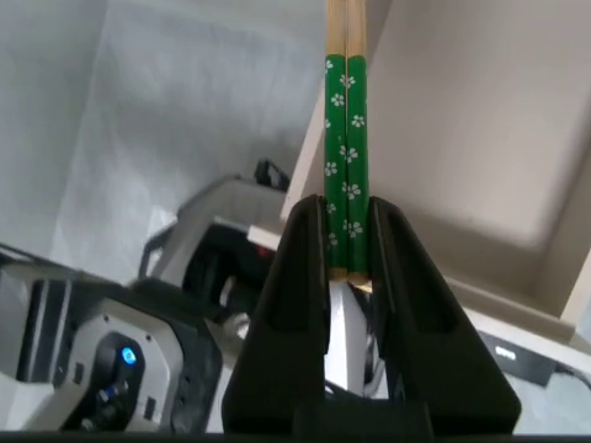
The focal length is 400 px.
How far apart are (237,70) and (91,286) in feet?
2.605

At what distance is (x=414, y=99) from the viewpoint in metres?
0.592

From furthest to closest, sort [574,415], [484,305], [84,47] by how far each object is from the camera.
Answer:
[84,47] > [574,415] > [484,305]

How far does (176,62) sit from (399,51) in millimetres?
743

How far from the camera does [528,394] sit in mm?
839

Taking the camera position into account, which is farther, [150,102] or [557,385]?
[150,102]

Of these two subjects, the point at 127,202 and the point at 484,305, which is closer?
the point at 484,305

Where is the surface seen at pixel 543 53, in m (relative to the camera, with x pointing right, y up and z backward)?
(0.343, 0.233, -0.535)

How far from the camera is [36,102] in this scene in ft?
3.626

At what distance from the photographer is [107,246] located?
128.4 centimetres

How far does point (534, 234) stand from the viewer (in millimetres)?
557

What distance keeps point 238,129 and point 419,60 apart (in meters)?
0.596

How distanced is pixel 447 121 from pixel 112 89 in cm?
101.0

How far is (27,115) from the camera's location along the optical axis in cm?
110.0

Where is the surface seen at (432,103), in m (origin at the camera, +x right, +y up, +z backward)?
(0.203, 0.174, -0.585)

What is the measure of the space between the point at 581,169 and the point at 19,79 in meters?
1.237

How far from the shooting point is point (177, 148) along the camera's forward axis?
45.17 inches

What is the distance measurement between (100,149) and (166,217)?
0.303 metres

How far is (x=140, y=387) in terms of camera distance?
0.382 m

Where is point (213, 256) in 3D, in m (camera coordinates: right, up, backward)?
(-0.168, -0.072, -0.840)

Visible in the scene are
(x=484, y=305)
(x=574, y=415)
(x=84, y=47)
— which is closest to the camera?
(x=484, y=305)

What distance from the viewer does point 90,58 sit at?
3.909ft
